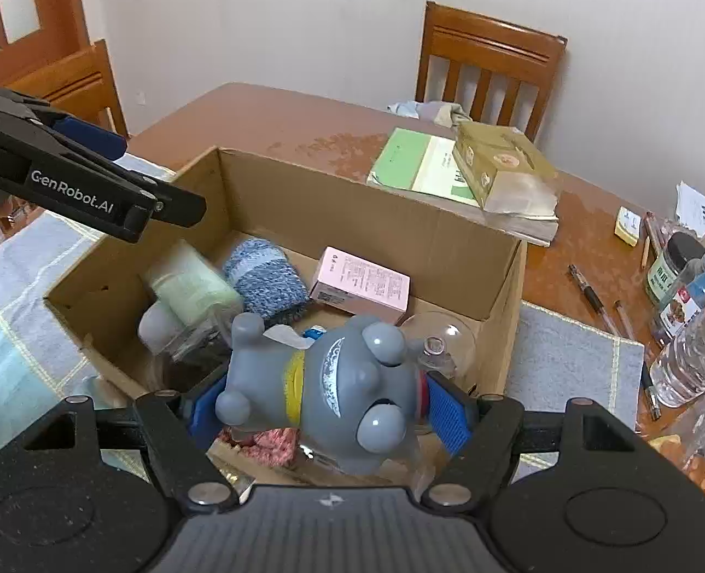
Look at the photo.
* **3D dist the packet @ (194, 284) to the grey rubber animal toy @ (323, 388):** 9.0 inches
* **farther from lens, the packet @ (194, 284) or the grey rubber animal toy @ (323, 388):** The packet
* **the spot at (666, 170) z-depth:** 35.0 inches
